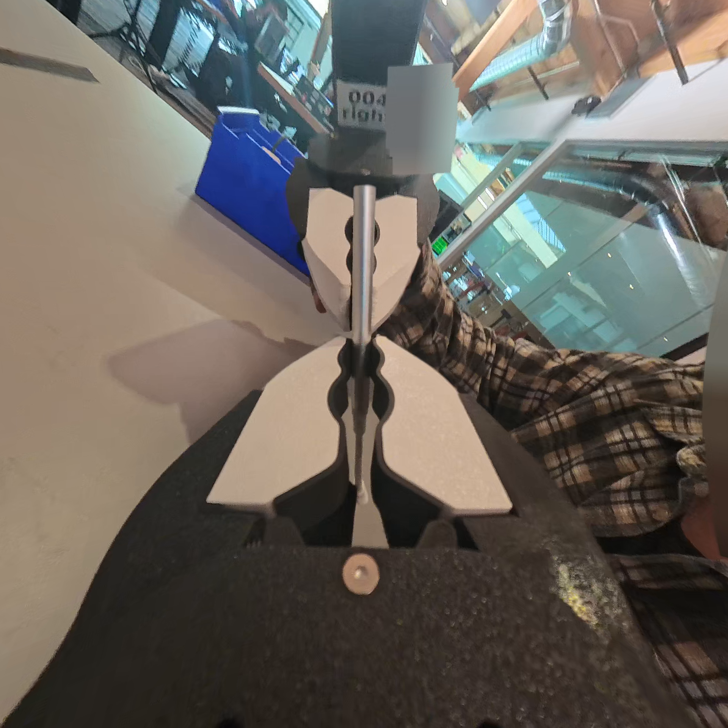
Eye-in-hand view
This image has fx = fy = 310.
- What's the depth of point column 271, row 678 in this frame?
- 3.9 cm
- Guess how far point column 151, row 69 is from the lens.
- 268.6 cm
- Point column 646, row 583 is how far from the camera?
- 24.6 cm
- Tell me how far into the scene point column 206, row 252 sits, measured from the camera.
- 33.4 cm
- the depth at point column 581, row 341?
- 288.8 cm
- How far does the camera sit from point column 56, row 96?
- 32.7 cm
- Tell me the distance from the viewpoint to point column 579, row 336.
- 292.7 cm
